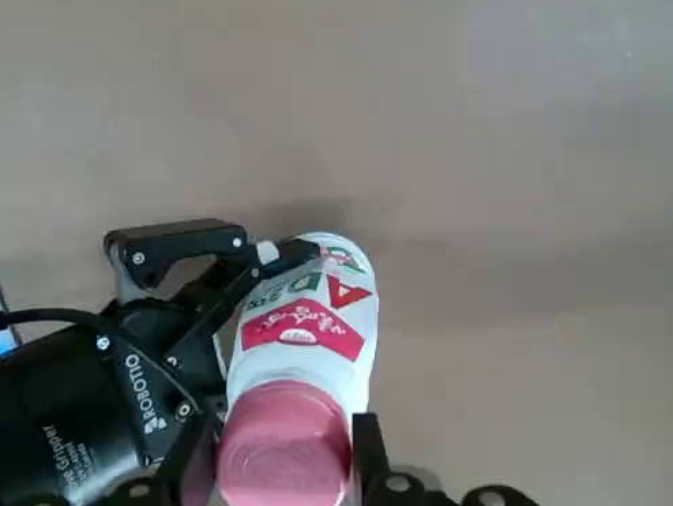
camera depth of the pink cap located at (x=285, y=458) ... 14.8 centimetres
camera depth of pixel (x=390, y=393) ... 35.4 centimetres
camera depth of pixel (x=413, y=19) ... 30.5 centimetres
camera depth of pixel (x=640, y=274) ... 33.2 centimetres
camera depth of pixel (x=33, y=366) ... 19.2 centimetres
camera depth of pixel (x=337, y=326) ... 20.0 centimetres
